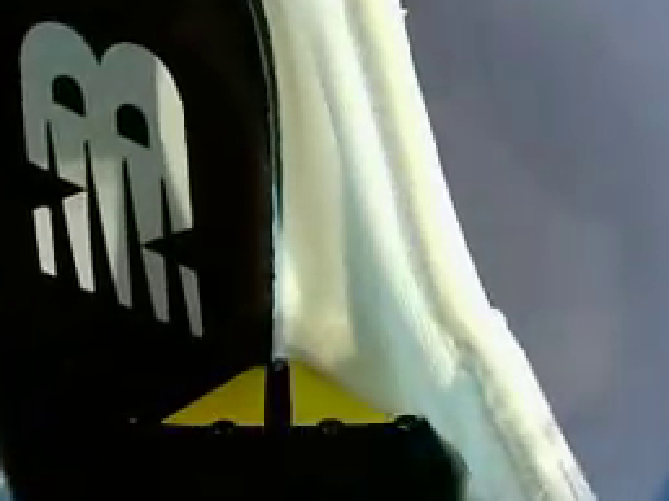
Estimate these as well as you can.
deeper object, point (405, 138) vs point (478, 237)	point (478, 237)
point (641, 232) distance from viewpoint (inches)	8.8
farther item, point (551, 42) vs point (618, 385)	point (618, 385)
